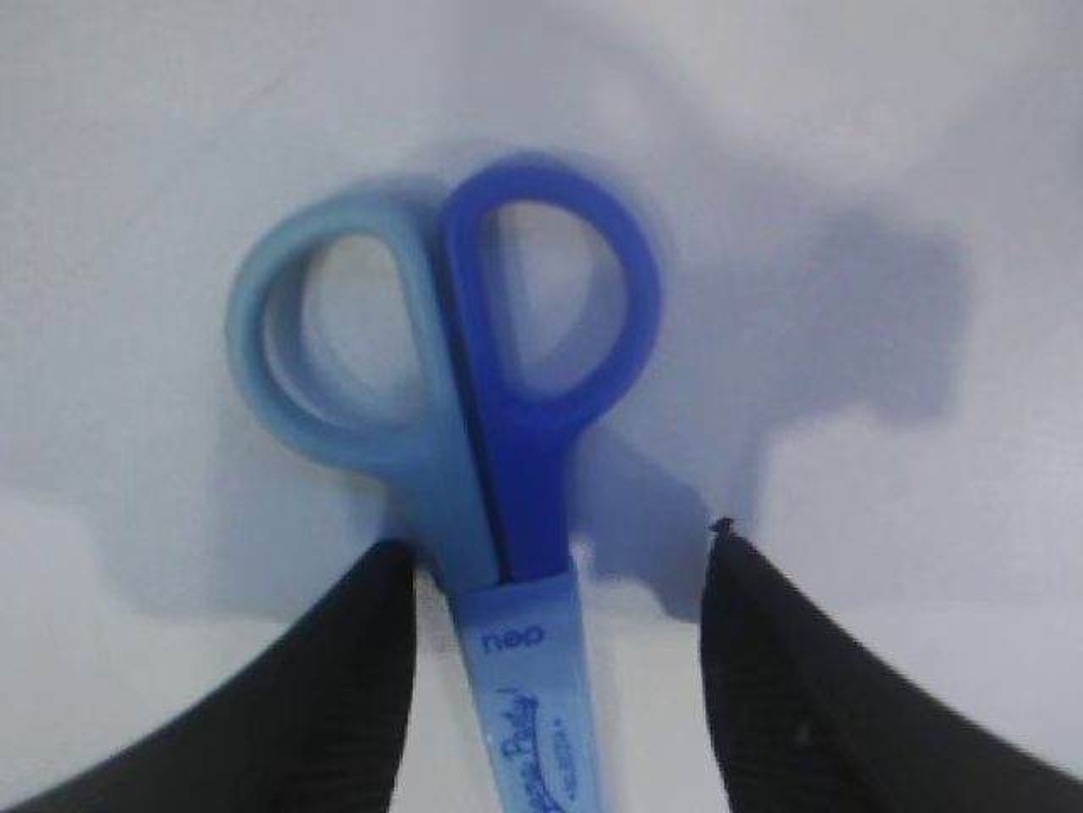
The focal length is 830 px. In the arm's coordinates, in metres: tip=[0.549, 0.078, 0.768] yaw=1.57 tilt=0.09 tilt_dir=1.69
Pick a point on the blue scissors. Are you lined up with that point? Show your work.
Blue scissors: pixel (493, 459)
Going straight down, the gripper lands at: (557, 598)
Offset right in the image ~ -0.009 m
Offset up in the image ~ 0.023 m
Image right, in the arm's axes = (cos(yaw), sin(yaw)) = (cos(1.57), sin(1.57)) = (0.001, 1.000)
Image up, in the arm's axes = (-sin(yaw), cos(yaw)) = (-1.000, 0.001)
Move = offset right * image right + offset up * image up = -0.009 * (0.001, 1.000) + 0.023 * (-1.000, 0.001) = (-0.023, -0.009) m
Target = tip + move = (0.549, 0.078) + (-0.023, -0.009) = (0.526, 0.069) m
Distance to move = sqrt((-0.023)**2 + (-0.009)**2) = 0.025 m
Lined up (within 0.02 m)? 0.025 >= 0.02, so no
